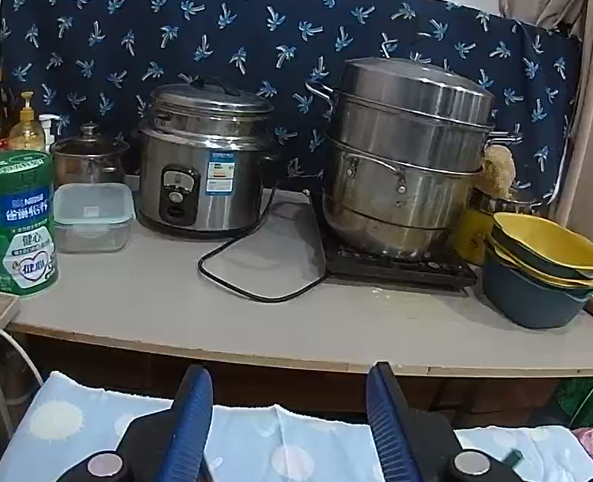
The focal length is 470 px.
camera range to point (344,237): 0.81 metres.
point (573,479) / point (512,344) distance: 0.26 metres.
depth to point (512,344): 0.68 metres.
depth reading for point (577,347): 0.69 metres.
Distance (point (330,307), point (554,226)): 0.49 metres.
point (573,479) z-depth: 0.45 metres.
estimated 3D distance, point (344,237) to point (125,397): 0.47 metres.
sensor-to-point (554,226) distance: 0.83 metres.
